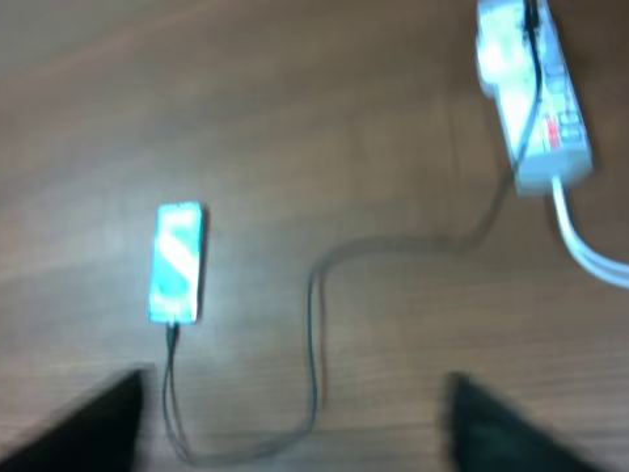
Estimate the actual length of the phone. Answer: 0.153 meters.
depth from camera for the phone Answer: About 0.525 meters.
